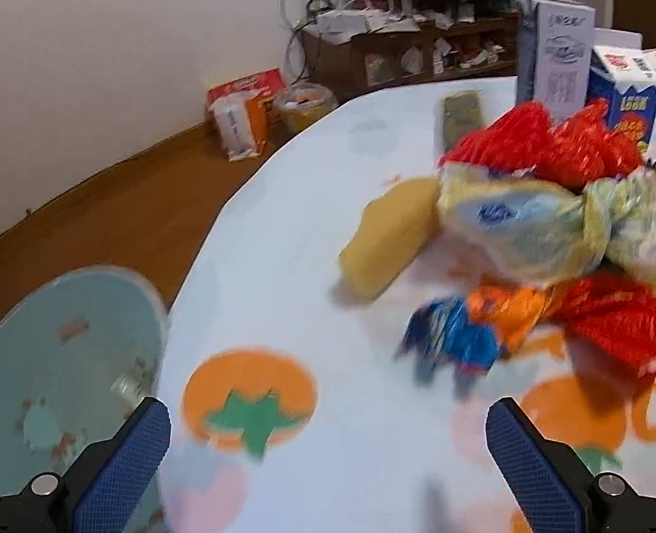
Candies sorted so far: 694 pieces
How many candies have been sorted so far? So far, 694 pieces have been sorted.
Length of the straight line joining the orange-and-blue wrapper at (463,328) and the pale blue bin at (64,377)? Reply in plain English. roughly 36.2 cm
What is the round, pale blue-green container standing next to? It is standing next to the white table.
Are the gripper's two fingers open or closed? The gripper's two fingers are open, with a wide gap between them.
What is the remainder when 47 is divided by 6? Five
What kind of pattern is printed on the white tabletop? It has a pattern of orange fruit shapes with green leafy tops.
